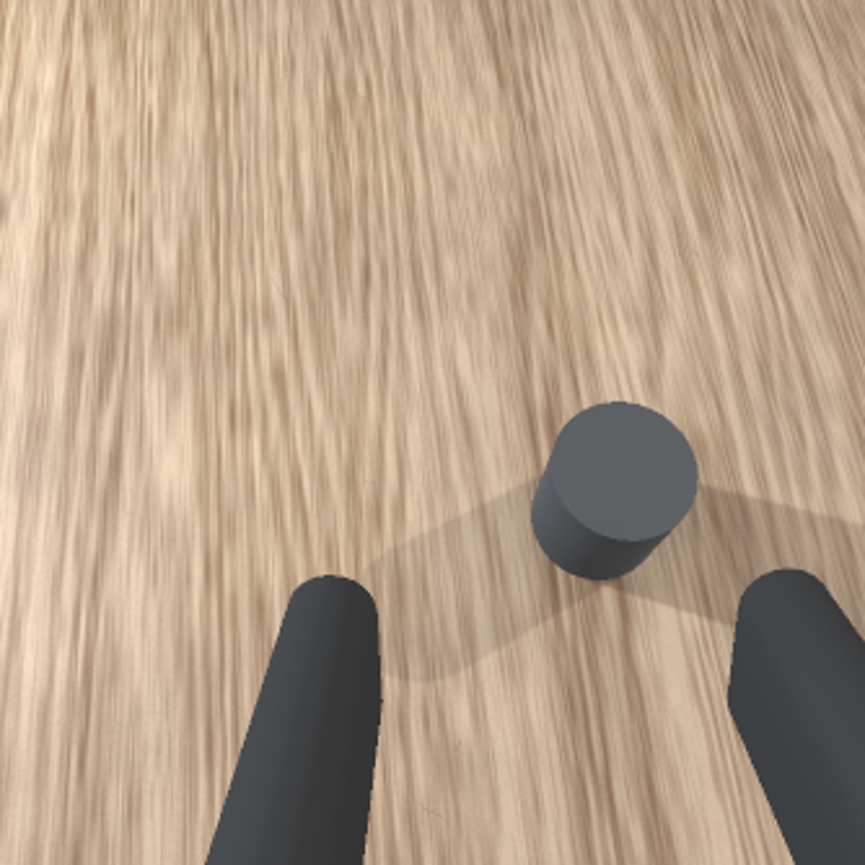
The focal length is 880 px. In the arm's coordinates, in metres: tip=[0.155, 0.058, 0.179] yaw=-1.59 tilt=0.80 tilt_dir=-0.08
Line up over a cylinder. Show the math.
Cylinder: at (612, 490)
Spot straight below the gripper: (477, 734)
Error right in the picture ≈ 0.029 m
Error up in the picture ≈ 0.050 m
Picture right, in the arm's axes = (cos(yaw), sin(yaw)) = (cos(-1.59), sin(-1.59)) = (-0.019, -1.000)
Picture up, in the arm's axes = (-sin(yaw), cos(yaw)) = (1.000, -0.019)
Move = error right * picture right + error up * picture up = 0.029 * (-0.019, -1.000) + 0.050 * (1.000, -0.019) = (0.049, -0.030) m
Target = tip + move = (0.155, 0.058) + (0.049, -0.030) = (0.204, 0.028) m
Distance to move = sqrt(0.049^2 + (-0.030)^2) = 0.057 m
Lined up already (within 0.02 m)? 0.057 >= 0.02, so no
